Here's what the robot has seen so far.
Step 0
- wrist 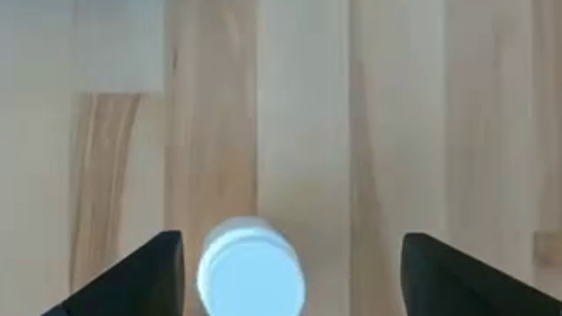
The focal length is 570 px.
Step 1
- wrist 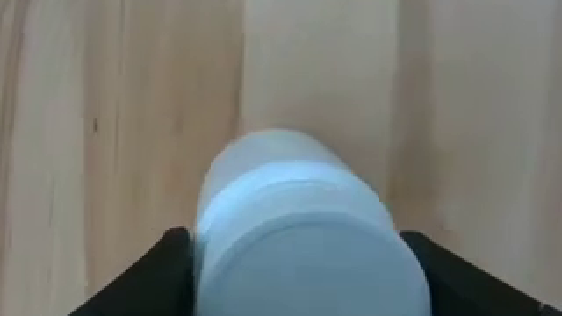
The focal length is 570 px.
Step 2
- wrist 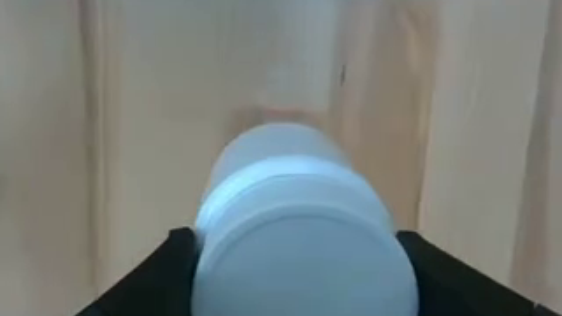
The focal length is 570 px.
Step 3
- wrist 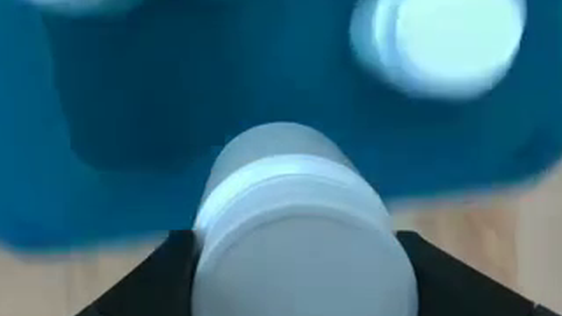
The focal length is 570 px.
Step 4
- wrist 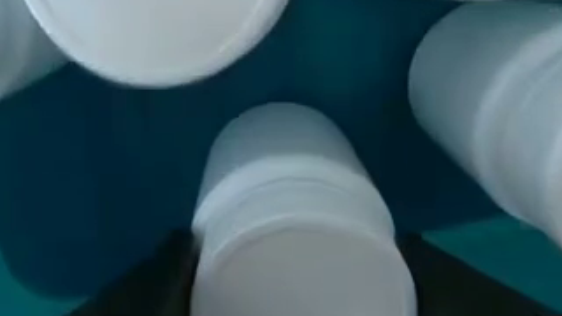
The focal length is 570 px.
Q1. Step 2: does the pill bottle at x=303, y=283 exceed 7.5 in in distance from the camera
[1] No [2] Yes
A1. 1

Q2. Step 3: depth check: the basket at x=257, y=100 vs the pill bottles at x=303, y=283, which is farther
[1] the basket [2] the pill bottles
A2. 1

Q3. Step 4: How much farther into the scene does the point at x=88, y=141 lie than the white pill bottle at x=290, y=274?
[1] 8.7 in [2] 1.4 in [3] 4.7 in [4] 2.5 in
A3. 4

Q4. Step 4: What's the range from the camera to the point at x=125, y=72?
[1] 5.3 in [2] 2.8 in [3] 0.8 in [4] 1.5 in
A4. 2

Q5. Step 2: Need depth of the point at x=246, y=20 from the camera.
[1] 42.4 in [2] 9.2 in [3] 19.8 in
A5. 2

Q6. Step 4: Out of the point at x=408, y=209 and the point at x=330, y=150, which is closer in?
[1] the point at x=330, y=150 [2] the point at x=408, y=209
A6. 1

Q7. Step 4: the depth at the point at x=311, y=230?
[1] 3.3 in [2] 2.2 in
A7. 1

